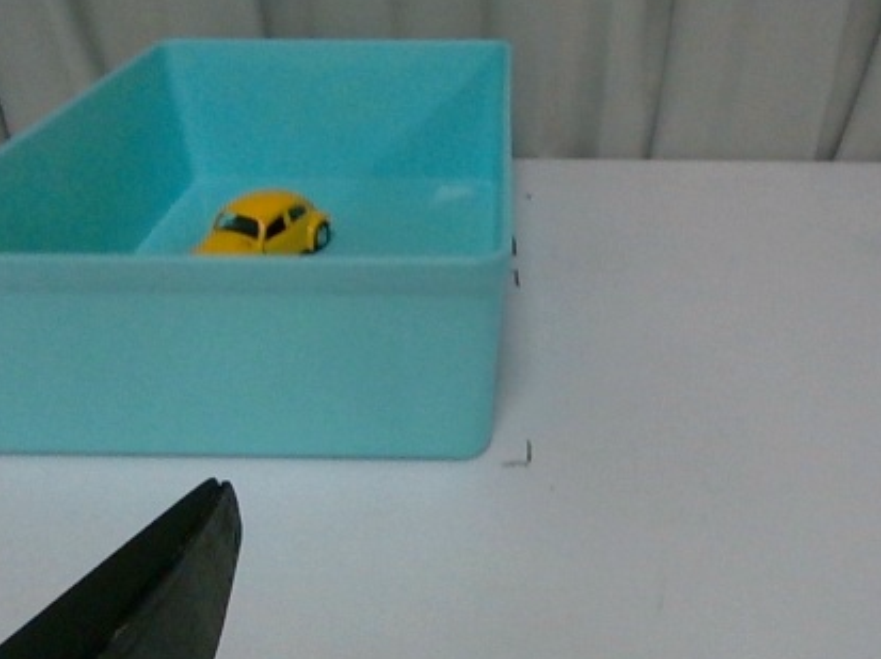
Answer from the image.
the toy located at (263, 220) depth: 51.0 cm.
the toy located at (263, 220) lateral side: Left.
